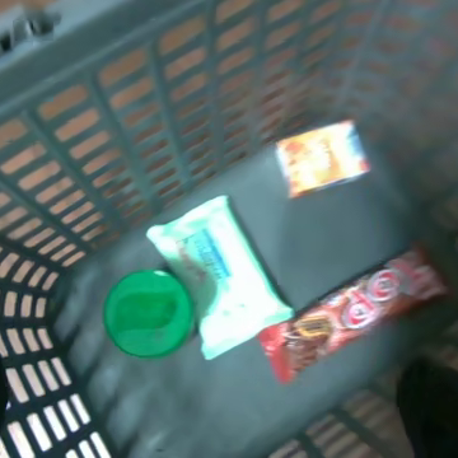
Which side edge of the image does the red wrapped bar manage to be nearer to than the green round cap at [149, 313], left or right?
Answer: right
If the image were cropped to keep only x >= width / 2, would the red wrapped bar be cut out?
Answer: no
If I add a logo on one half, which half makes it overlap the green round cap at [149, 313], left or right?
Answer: left
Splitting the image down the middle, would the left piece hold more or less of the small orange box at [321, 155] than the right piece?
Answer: less
